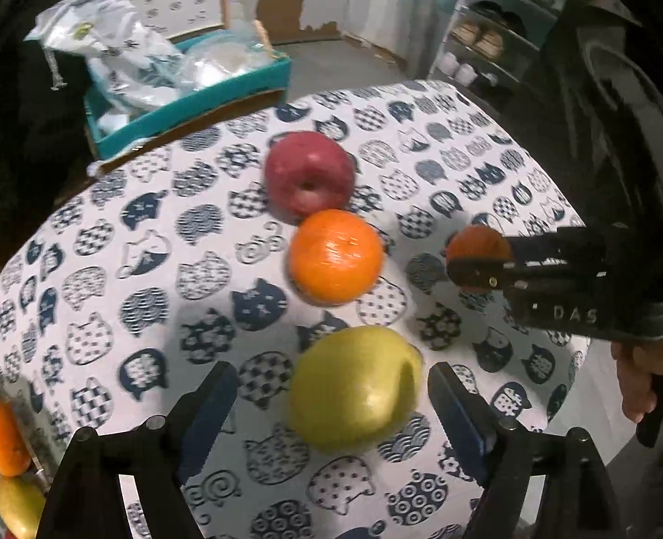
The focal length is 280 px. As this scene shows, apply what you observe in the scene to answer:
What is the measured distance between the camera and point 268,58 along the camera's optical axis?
1.214 feet

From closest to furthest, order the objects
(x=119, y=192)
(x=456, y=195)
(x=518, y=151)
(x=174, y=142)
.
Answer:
1. (x=119, y=192)
2. (x=174, y=142)
3. (x=456, y=195)
4. (x=518, y=151)

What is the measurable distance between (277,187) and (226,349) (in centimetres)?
11.7

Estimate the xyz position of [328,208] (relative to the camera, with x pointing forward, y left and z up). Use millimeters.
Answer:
(206, 3, 46)

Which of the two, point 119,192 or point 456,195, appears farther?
point 456,195

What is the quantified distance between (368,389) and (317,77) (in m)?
1.299

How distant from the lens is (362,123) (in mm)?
284

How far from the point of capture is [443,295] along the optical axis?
22.2 cm

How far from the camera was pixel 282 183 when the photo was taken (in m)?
0.190

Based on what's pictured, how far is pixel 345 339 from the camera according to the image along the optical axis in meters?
0.142

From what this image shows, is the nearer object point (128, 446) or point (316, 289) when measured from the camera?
point (128, 446)

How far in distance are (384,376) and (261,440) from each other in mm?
91

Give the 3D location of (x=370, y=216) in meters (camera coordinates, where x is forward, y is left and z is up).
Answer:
(0.249, -0.035, 0.048)

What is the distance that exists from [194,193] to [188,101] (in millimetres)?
227

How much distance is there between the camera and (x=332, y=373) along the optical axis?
0.128 metres

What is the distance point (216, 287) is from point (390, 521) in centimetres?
20.1

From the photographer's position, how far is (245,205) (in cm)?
22.8

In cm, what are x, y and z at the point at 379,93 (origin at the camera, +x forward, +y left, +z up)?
(30.6, -6.0, 22.5)

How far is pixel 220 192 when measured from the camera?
0.740 ft

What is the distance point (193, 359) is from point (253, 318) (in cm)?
5.1

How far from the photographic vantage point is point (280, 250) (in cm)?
21.7

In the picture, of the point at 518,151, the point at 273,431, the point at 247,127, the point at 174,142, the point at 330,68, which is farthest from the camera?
the point at 330,68

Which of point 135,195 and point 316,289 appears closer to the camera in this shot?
point 316,289
